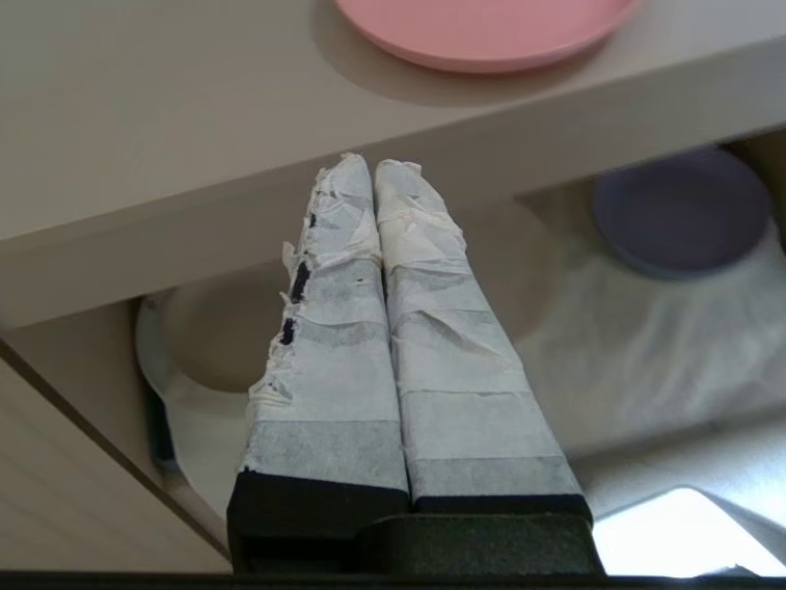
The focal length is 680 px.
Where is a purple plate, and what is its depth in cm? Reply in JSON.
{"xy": [679, 208], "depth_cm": 80.6}
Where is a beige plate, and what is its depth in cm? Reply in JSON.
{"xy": [217, 329], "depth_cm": 80.1}
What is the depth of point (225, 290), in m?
0.820
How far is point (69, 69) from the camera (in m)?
0.462
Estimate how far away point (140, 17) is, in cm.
48.7
